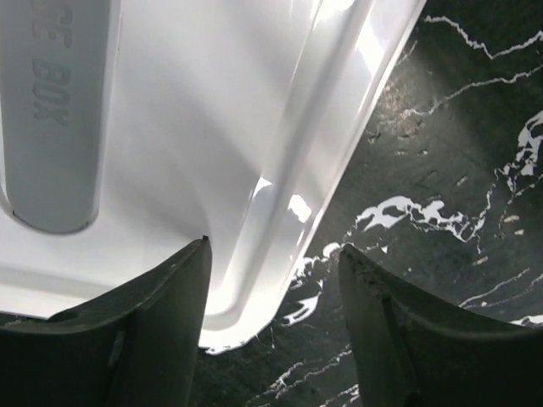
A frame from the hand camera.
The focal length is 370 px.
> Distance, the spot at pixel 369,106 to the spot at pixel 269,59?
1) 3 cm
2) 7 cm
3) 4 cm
3) 4 cm
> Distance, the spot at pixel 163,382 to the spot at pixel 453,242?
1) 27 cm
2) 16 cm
2) 16 cm
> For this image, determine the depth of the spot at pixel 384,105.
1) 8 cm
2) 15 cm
2) 15 cm
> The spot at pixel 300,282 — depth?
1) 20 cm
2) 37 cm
1) 20 cm
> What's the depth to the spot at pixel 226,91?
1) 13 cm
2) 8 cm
1) 13 cm
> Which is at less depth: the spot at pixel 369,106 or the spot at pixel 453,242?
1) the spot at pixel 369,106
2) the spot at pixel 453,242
1) the spot at pixel 369,106
